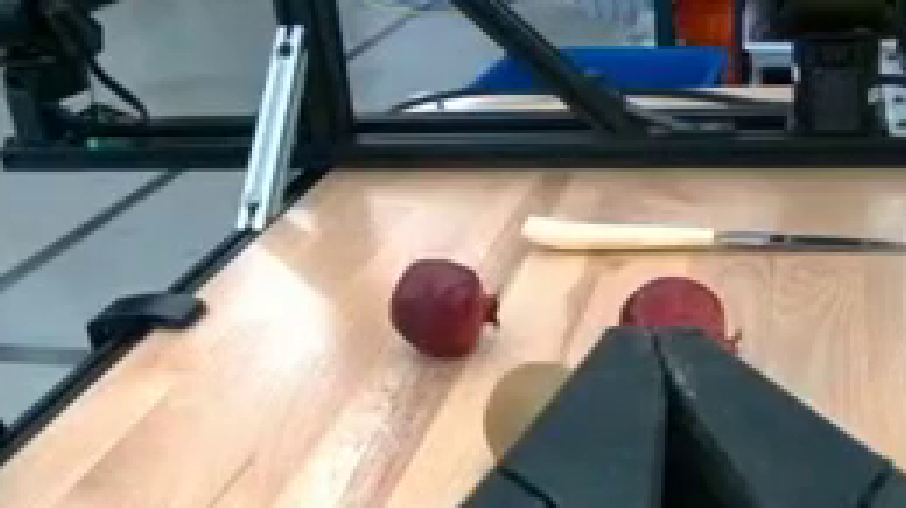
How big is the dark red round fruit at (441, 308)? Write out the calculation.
Real span ~ 4.8 cm
Edge pixels: (402, 274), (476, 338)
Span in pixels = sqrt((476 - 402)**2 + (338 - 274)**2) = 98 px
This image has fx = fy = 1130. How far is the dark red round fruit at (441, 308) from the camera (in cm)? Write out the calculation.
Distance from the camera = focal length * real span / span in pixels = 1130 * 4.8 / 98 = 55.3 cm
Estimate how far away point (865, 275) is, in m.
0.595
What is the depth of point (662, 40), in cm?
284.4
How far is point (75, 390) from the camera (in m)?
0.556
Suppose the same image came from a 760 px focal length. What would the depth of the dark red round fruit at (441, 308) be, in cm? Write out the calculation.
Distance from the camera = focal length * real span / span in pixels = 760 * 4.8 / 98 = 37.2 cm
